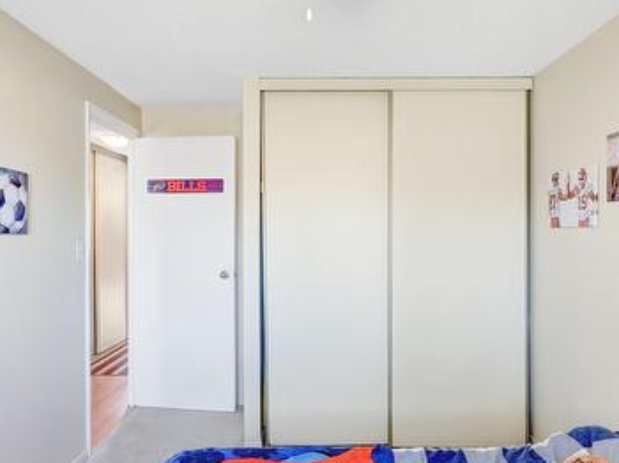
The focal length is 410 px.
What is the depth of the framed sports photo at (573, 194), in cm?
218.8
